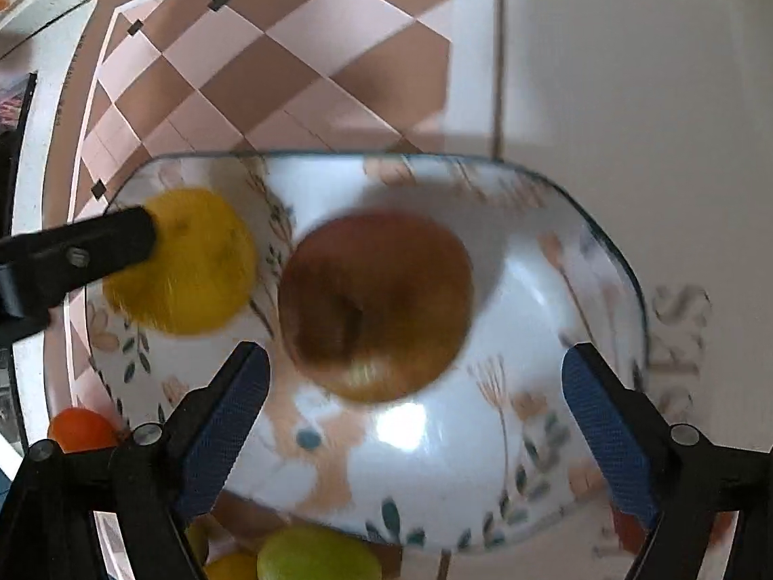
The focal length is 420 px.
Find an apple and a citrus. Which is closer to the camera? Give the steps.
Apple: at (377, 303), depth: about 11.4 cm
Citrus: at (194, 262), depth: about 13.5 cm
Compare the depths: 11.4 < 13.5
Answer: apple
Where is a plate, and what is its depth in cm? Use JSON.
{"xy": [607, 249], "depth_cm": 13.4}
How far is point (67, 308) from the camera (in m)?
0.23
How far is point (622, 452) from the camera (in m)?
0.07
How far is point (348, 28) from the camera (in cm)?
19.1
